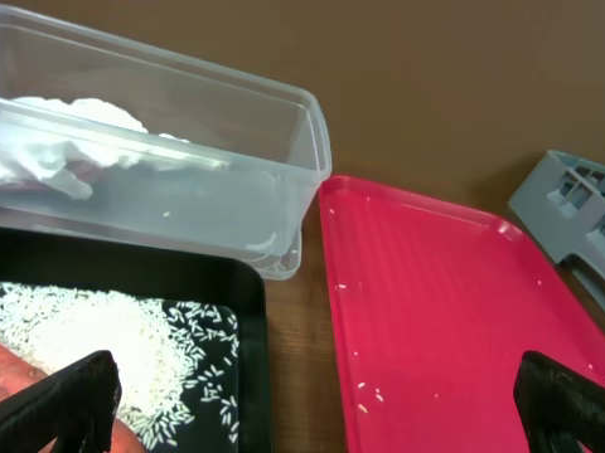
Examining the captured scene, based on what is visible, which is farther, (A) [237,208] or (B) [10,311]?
(A) [237,208]

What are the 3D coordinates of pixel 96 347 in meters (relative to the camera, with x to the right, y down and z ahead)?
(-0.127, 0.075, 0.257)

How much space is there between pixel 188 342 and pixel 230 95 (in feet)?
0.902

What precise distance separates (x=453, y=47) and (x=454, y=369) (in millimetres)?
416

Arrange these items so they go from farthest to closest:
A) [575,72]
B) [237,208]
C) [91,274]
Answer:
[575,72], [237,208], [91,274]

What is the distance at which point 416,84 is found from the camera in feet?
1.841

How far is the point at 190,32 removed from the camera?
52.0cm

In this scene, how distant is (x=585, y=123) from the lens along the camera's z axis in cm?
59.8

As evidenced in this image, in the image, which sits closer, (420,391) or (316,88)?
(420,391)

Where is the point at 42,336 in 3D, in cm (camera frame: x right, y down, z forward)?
(-15.8, 6.7, 25.3)

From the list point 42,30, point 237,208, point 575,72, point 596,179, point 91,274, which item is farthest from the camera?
point 596,179

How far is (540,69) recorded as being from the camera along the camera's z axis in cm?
54.9

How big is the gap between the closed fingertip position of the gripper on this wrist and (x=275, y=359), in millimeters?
207

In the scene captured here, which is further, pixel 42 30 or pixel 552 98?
pixel 552 98

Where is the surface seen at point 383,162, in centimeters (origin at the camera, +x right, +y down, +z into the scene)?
(12.7, -9.9, 63.3)

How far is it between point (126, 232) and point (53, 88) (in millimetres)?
206

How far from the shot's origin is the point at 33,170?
0.301 m

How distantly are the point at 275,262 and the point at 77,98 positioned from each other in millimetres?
277

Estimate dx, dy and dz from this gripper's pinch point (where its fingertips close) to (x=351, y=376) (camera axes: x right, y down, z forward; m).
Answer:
(0.032, 0.075, 0.199)

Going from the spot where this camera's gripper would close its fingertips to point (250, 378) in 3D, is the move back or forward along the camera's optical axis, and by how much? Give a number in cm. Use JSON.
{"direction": "forward", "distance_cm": 16.8}

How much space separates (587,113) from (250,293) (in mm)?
591

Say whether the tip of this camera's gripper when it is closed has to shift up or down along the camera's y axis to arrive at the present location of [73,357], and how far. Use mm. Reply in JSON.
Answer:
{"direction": "down", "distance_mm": 44}

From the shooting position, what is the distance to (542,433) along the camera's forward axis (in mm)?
83

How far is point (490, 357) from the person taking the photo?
351 mm

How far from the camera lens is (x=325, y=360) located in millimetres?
303

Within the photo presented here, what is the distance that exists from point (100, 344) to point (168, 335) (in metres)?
0.041

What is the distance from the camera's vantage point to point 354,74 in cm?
55.2
